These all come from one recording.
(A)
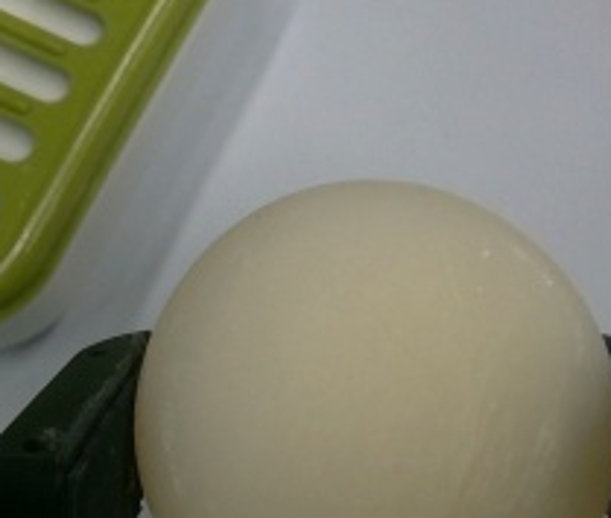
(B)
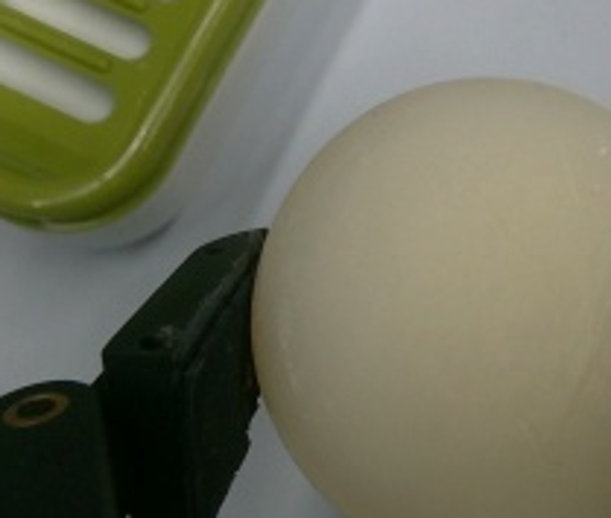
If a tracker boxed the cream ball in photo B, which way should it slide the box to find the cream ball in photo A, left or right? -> left
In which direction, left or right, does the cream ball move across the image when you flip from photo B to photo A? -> left
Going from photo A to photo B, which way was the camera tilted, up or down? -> down
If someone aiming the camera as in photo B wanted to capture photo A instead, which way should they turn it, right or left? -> right
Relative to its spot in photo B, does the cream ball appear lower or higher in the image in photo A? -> lower
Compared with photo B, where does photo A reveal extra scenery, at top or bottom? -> top
